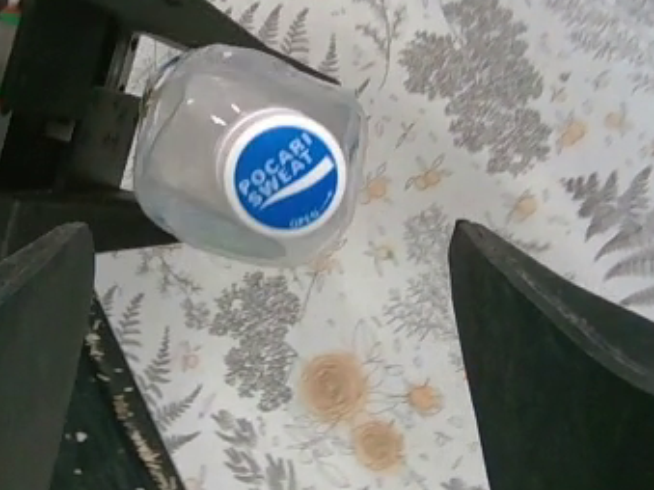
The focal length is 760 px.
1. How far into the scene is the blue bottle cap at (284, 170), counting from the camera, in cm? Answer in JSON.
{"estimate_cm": 17.9}
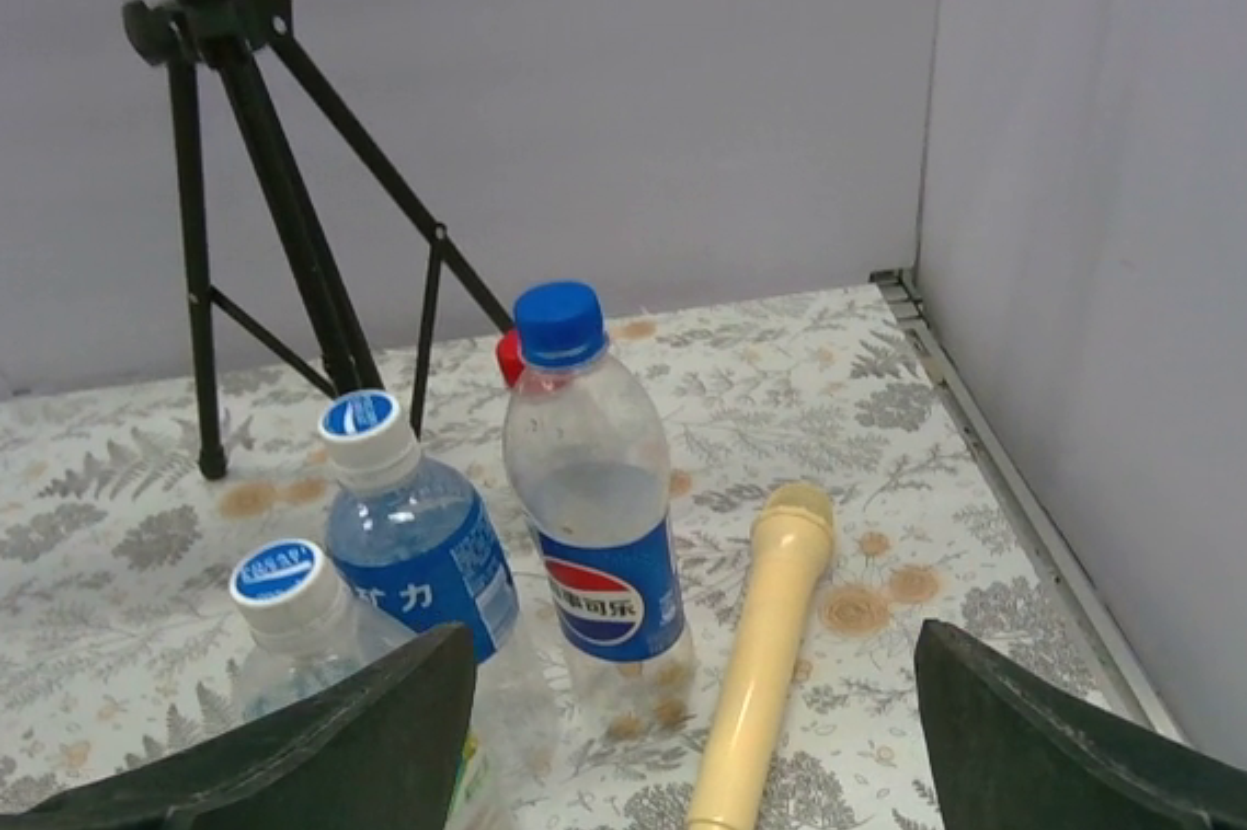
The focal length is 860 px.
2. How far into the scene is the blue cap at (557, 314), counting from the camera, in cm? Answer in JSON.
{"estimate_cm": 28.8}
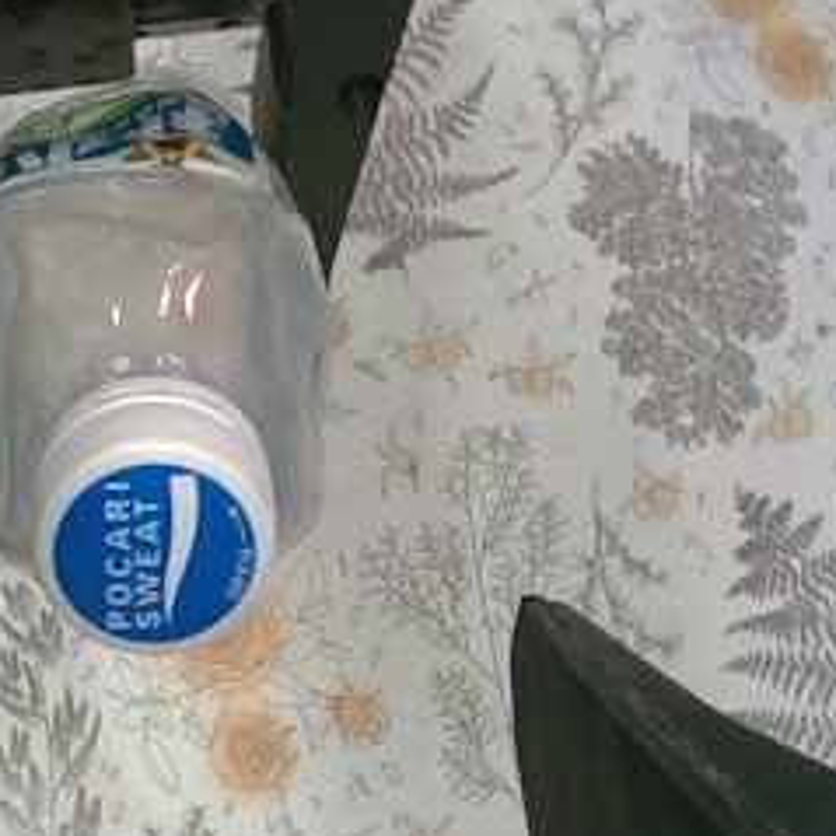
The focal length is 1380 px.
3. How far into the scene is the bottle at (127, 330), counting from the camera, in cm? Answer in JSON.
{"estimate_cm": 18.4}
